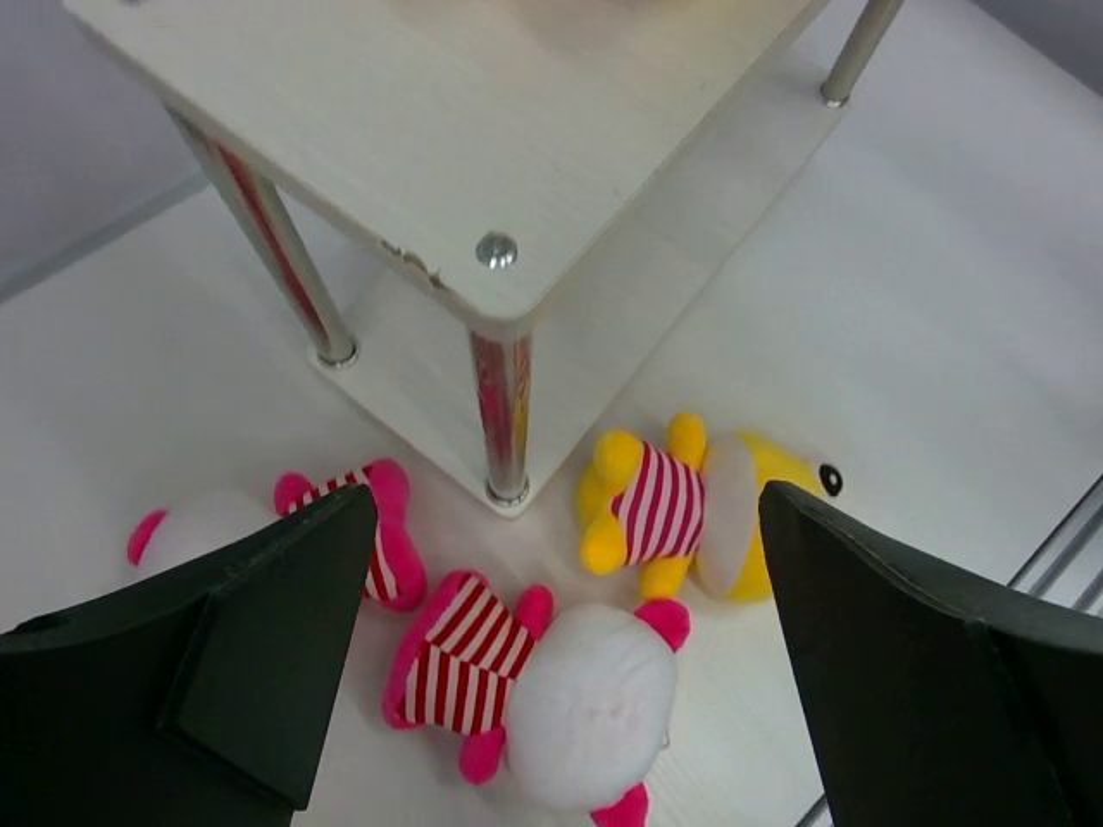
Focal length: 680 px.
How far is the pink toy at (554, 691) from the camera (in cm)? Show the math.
Physical size ≈ 17.1 cm
Edge pixels: (399, 650), (667, 722)
Apparent size = √((667 − 399)² + (722 − 650)²) = 278 px
Depth = focal length × physical size / apparent size = 680 × 17.1 / 278 = 41.8 cm
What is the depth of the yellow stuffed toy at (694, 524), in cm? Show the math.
Physical size ≈ 12.6 cm
Edge pixels: (665, 597), (731, 434)
Apparent size = √((731 − 665)² + (597 − 434)²) = 176 px
Depth = focal length × physical size / apparent size = 680 × 12.6 / 176 = 48.7 cm
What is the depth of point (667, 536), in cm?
46.3
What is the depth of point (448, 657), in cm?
40.7
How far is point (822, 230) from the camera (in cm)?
62.4
